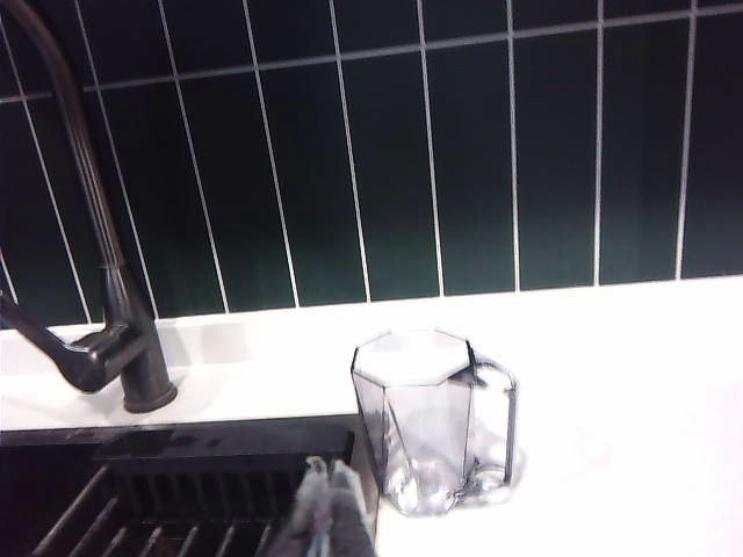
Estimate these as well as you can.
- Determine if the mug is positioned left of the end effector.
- No.
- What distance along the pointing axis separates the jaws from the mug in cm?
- Approximately 16.3 centimeters.
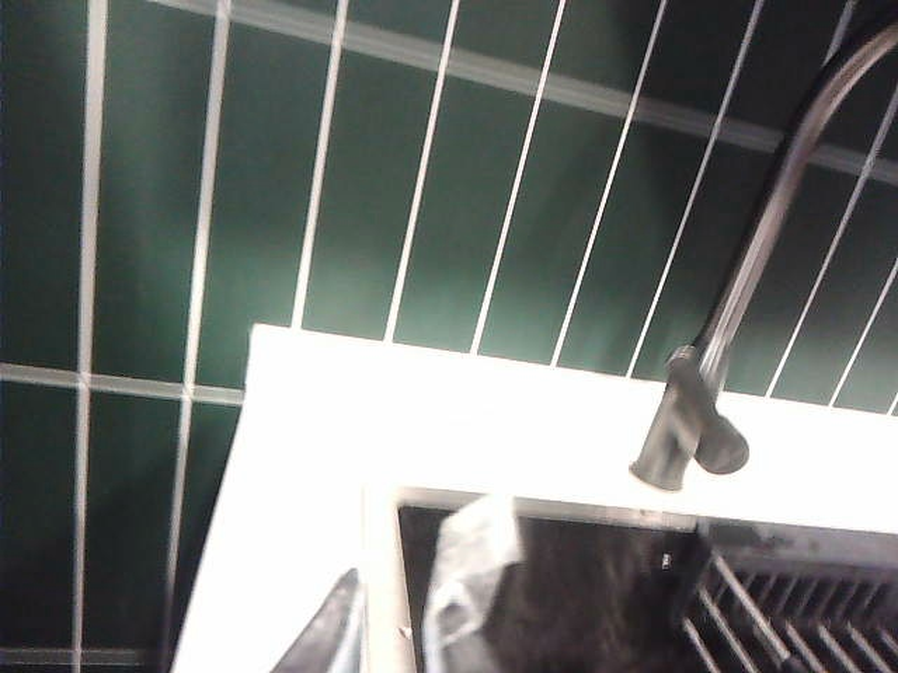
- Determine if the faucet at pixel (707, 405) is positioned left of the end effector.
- No.
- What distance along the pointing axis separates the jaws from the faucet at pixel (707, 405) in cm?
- Approximately 30.7 centimeters.
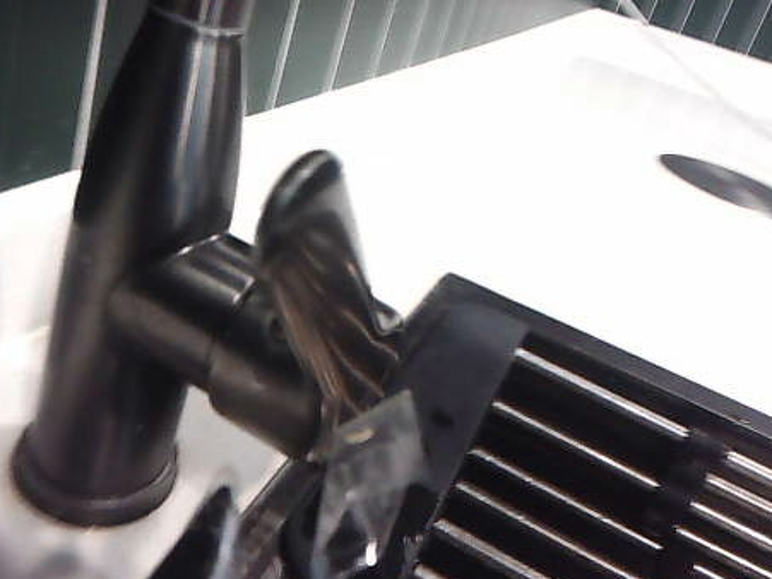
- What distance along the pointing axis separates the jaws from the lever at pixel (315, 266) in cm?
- Approximately 3.8 centimeters.
